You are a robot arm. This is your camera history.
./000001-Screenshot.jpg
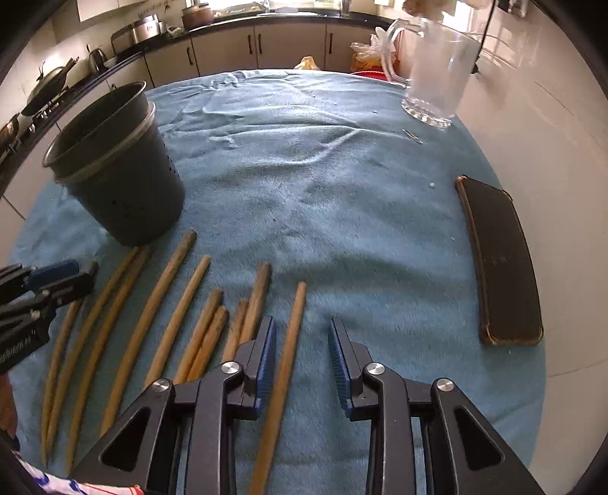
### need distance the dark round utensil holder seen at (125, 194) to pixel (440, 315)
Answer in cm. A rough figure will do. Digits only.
21

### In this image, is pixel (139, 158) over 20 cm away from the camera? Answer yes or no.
no

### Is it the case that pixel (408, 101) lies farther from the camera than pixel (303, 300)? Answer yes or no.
yes

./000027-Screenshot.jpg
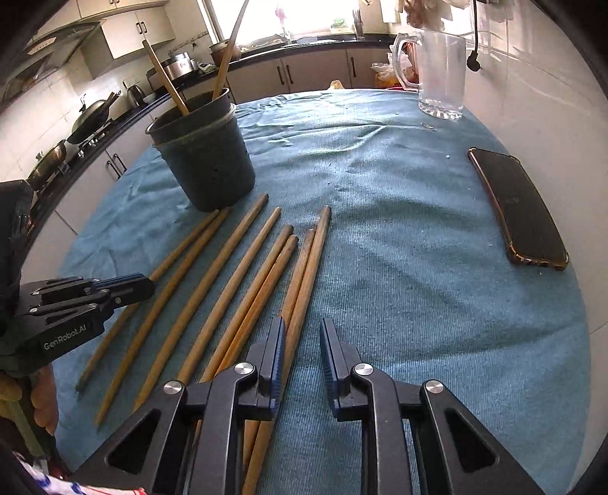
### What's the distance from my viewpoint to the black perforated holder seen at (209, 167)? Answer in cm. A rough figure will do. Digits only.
18

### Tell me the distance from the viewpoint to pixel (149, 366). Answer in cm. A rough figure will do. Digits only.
13

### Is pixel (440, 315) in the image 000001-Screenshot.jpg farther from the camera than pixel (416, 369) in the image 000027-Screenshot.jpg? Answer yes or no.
yes

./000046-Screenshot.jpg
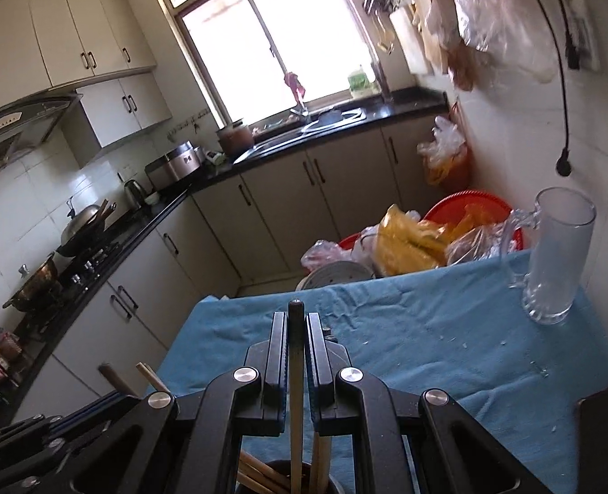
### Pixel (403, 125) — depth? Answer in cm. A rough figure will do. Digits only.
109

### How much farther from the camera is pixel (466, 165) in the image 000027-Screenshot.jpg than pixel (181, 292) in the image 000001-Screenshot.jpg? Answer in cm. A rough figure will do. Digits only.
5

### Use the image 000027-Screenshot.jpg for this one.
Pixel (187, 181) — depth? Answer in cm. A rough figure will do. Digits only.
18

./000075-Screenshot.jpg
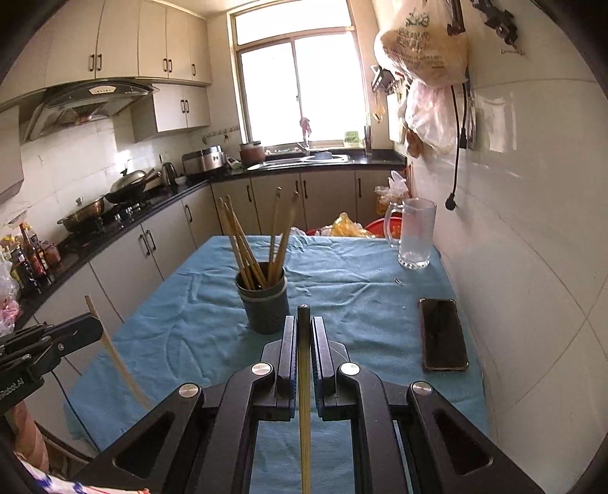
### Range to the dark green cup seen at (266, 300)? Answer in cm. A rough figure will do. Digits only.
35

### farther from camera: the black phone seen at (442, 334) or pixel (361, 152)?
pixel (361, 152)

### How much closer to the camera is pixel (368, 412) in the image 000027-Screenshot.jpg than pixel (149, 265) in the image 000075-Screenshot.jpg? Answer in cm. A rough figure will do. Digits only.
107

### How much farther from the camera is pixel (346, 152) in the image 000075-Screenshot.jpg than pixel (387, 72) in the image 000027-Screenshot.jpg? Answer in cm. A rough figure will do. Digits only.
106

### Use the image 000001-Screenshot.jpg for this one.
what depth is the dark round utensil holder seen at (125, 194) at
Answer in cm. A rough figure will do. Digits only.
11

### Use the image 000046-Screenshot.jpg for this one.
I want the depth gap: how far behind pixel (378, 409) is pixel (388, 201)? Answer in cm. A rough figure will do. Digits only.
126

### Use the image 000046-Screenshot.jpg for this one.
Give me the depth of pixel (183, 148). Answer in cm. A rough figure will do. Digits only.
144

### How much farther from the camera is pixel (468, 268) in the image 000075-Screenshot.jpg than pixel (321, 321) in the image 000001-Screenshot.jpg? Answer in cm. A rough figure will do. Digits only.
40

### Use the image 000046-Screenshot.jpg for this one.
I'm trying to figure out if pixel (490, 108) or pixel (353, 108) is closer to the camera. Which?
pixel (490, 108)

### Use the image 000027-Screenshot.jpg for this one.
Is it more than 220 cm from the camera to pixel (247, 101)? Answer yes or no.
no

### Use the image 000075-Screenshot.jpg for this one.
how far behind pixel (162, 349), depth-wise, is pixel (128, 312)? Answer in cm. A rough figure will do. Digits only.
61

